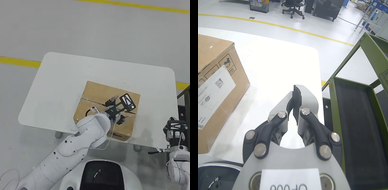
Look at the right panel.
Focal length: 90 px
[INFO] the green cart at 355,115 minus the spot at pixel 270,48 depth: 9.2 cm
[INFO] excess range of the spot at pixel 331,34 relative to the spot at pixel 240,135: 190.8 cm
[INFO] the spot at pixel 270,48 / the spot at pixel 331,34 distance: 243.7 cm
